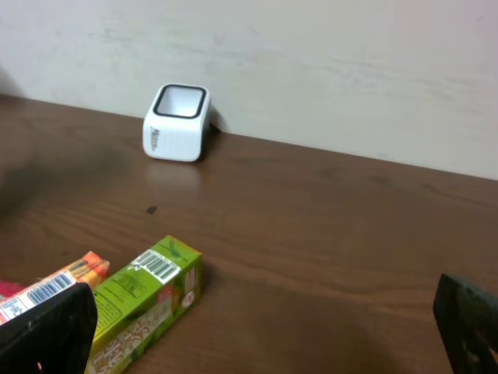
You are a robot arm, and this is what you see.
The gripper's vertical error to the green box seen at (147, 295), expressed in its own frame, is 90 mm down.
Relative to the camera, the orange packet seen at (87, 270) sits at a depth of 242 mm.
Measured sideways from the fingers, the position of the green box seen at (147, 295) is 75 mm to the left.
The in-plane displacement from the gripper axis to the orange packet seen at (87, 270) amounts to 124 mm to the left and 85 mm down.
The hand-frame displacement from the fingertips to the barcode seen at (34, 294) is 147 mm to the left, 84 mm down and 96 mm forward.
